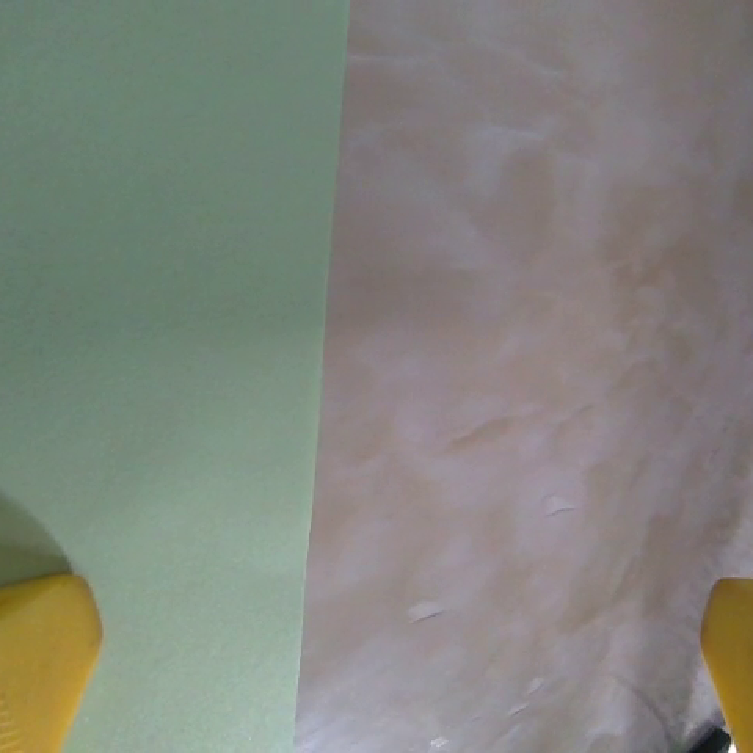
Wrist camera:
Is 6 inches more than the distance from the fingertips to the tiny white crumb at x=422, y=611? Write 1 for yes and 0 for no. Answer: 1
The gripper must shift which way to line up with the green paper at x=120, y=163, left or right? Answer: left
How far does the TCP still need to travel forward to reach the level of the green paper at x=120, y=163? Answer: ~0.5 inches
in my own camera frame should I move up or down so I'm pointing straight at the green paper at x=120, y=163 Answer: up
